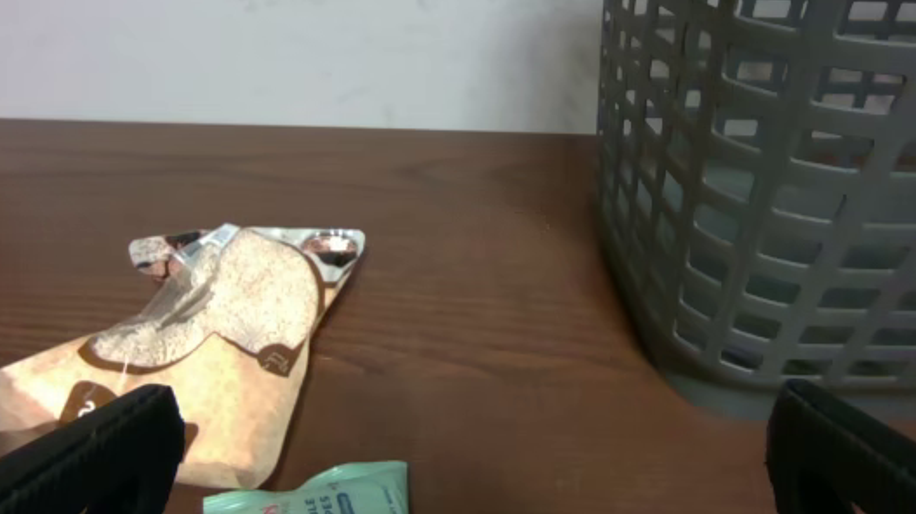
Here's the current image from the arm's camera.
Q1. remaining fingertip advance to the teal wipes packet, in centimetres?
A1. 8.3cm

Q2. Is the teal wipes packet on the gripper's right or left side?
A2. Left

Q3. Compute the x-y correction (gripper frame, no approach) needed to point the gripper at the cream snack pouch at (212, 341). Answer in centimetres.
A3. 12.9cm left and 12.4cm down

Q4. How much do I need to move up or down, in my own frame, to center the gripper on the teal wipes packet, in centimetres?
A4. 12.8cm down

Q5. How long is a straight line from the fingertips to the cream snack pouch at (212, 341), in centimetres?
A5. 25.2cm

